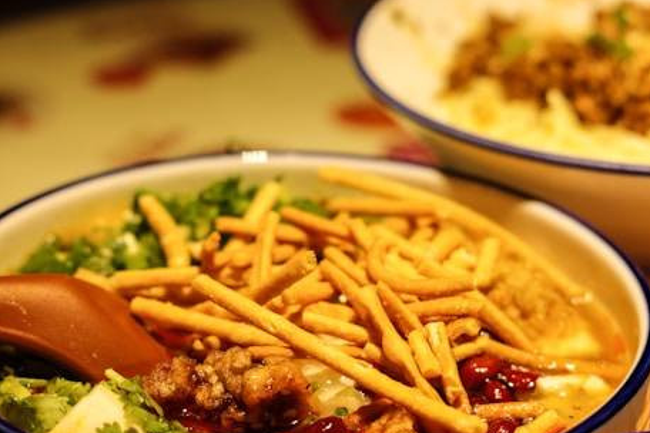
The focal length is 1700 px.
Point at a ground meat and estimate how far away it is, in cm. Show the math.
Position in the image: (233, 390)
Endpoints: (143, 382), (308, 398)
Size in pixels = sqrt((308 - 143)^2 + (398 - 382)^2) = 166 px
True size ≈ 3.9 cm
Distance = focal length * true size / size in pixels = 1700 * 3.9 / 166 = 39.9 cm
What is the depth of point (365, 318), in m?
0.414
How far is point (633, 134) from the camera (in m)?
0.539
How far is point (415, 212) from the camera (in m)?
0.469
